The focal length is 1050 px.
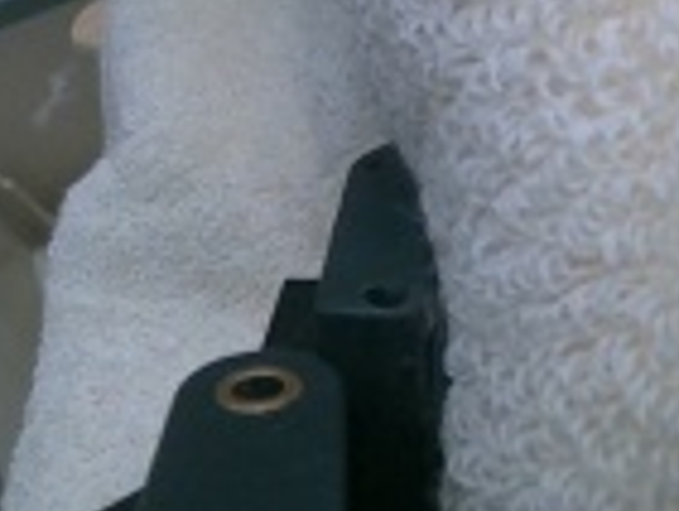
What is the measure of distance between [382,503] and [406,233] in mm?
21

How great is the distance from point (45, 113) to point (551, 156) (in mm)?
239

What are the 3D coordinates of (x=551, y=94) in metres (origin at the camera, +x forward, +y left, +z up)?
(0.071, -0.015, 0.011)

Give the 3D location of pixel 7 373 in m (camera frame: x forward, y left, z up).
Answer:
(0.257, 0.076, -0.027)

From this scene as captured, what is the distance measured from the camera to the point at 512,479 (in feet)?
0.244

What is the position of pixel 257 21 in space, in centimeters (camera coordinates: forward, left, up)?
(12.1, 0.9, 2.7)

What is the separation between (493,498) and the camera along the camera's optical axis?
0.076m

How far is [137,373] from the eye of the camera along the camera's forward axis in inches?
4.45

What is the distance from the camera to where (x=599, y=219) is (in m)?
0.070

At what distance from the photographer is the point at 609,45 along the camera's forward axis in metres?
0.069

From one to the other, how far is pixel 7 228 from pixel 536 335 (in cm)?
24.7

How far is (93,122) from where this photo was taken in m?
0.300

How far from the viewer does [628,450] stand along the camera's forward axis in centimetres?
7.1

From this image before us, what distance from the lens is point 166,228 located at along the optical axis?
12.0 cm

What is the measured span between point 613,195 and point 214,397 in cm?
3.0

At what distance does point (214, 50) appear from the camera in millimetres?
122
